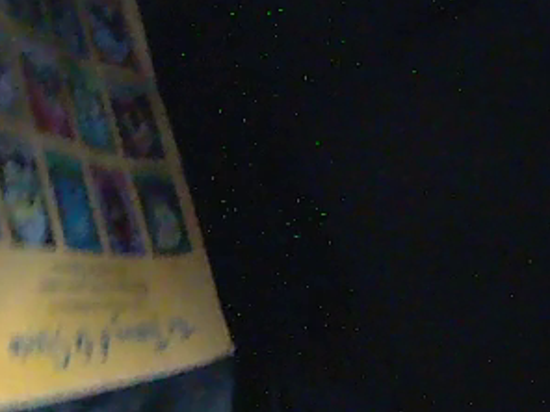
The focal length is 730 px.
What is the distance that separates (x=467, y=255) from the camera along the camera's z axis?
18.6cm

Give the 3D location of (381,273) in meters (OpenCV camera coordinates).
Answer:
(0.029, 0.019, 0.199)

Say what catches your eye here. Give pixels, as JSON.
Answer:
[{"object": "yellow book", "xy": [21, 130]}]

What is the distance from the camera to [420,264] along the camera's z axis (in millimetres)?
193

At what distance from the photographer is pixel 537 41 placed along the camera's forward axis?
0.185 m

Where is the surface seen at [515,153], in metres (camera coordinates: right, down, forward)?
(0.059, -0.013, 0.183)

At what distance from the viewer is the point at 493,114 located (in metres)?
0.188

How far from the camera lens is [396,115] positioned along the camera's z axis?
20.2 cm

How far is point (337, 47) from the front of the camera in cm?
21.8

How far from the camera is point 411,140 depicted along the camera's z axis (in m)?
0.199

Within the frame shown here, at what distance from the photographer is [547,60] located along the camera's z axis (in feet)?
0.598
